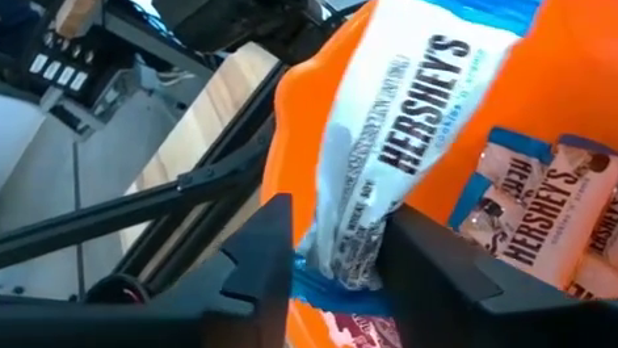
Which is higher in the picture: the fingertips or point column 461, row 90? Point column 461, row 90 is higher in the picture.
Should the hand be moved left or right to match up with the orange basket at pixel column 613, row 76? Right, judging by the image.
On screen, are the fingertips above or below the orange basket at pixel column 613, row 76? The fingertips appear below the orange basket at pixel column 613, row 76 in the frame.
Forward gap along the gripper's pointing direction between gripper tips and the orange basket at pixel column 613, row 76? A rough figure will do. The orange basket at pixel column 613, row 76: 7 cm.
